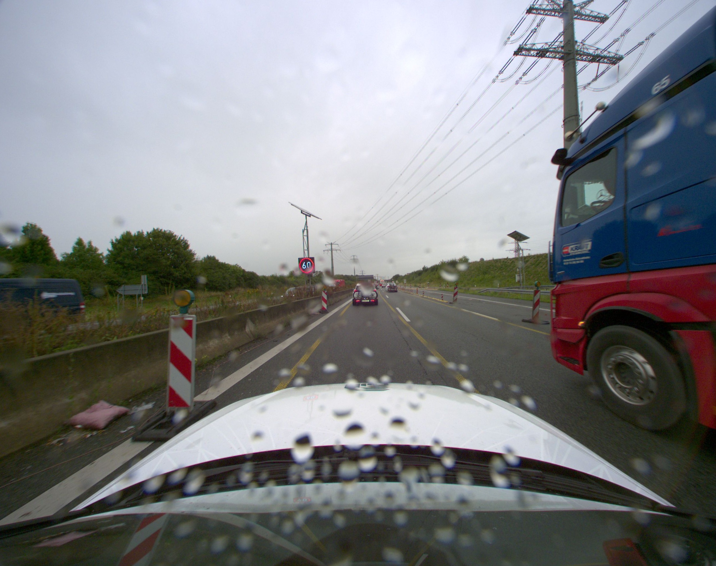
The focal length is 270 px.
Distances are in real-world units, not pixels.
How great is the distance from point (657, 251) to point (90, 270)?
5453cm

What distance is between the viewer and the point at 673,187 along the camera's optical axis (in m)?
2.39

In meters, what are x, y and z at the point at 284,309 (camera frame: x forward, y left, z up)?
(10.27, 2.99, -1.06)

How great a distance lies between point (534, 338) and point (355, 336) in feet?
15.6

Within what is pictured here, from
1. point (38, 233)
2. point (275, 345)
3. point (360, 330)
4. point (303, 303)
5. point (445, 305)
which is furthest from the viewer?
point (38, 233)

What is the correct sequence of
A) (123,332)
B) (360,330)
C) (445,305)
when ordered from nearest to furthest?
(123,332) → (360,330) → (445,305)

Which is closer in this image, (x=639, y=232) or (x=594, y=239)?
(x=639, y=232)

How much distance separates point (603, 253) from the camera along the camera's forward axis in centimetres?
313

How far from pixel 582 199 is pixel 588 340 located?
1.77 metres

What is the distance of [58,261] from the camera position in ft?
127

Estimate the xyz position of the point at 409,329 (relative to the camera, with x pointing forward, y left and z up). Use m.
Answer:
(8.86, -1.55, -1.55)

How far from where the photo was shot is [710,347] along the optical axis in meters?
2.15

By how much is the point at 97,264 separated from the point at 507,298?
54.7 meters

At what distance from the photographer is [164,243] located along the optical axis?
148 feet

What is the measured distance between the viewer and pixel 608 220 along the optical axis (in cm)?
305

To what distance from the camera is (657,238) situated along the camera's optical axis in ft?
8.31

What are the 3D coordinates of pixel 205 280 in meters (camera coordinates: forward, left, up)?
(51.64, 30.31, 0.09)

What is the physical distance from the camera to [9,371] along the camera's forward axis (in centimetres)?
253

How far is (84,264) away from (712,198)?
57.7 meters

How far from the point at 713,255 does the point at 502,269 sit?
60579mm

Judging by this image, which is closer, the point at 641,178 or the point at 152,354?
the point at 641,178

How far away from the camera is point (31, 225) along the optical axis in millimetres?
35477

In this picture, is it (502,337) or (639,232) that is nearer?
(639,232)
